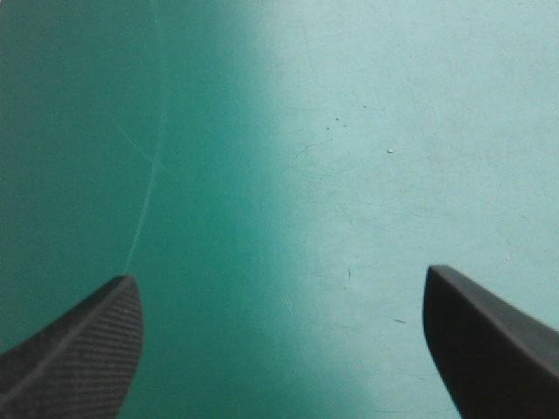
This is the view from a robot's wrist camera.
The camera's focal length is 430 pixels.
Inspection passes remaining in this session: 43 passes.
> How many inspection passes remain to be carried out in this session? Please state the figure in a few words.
43 passes
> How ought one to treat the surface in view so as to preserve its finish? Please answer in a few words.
Wipe gently; avoid scraping it.
> Which is closest to the camera between the point at (322, 314) and the point @ (349, 131)?
The point at (322, 314) is nearer.
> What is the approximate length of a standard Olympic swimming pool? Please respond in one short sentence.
A standard Olympic swimming pool is 50 metres long.
> how far is it the point at (547, 289) to the point @ (349, 131)
(in mm) No need to be exact.
Straight line: 209 mm.
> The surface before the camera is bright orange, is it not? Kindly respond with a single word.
Teal
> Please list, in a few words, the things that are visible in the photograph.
Scratched teal-green surface, two dark gripper fingers
> Between the point at (162, 243) and the point at (539, 67), which is further from where the shot was taken?
That would be the point at (539, 67).
